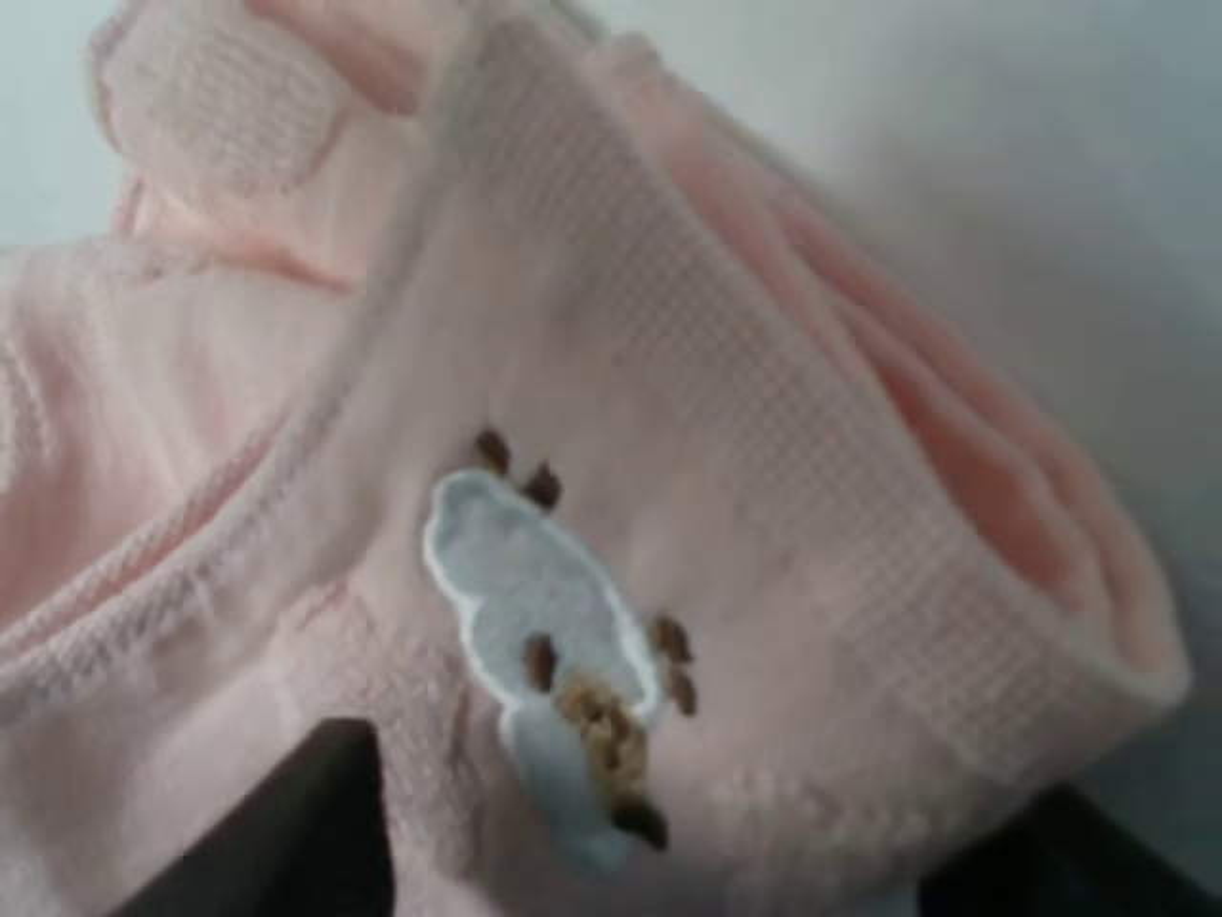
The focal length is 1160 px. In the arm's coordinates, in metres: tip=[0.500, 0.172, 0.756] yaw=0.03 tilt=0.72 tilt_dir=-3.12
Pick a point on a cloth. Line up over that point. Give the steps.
Cloth: pixel (592, 304)
Where the gripper would land: (639, 752)
Offset right in the picture ≈ 0.001 m
Offset up in the picture ≈ 0.049 m
Picture right, in the arm's axes = (cos(yaw), sin(yaw)) = (cos(0.03), sin(0.03)) = (1.000, 0.030)
Picture up, in the arm's axes = (-sin(yaw), cos(yaw)) = (-0.030, 1.000)
Move = offset right × picture right + offset up × picture up = 0.001 × (1.000, 0.030) + 0.049 × (-0.030, 1.000) = (0.000, 0.049) m
Goal = tip + move = (0.500, 0.172) + (0.000, 0.049) = (0.500, 0.221) m
Distance to move = √(0.000² + 0.049²) = 0.049 m
Lined up before moving (within 0.02 m)? 0.049 ≥ 0.02, so no
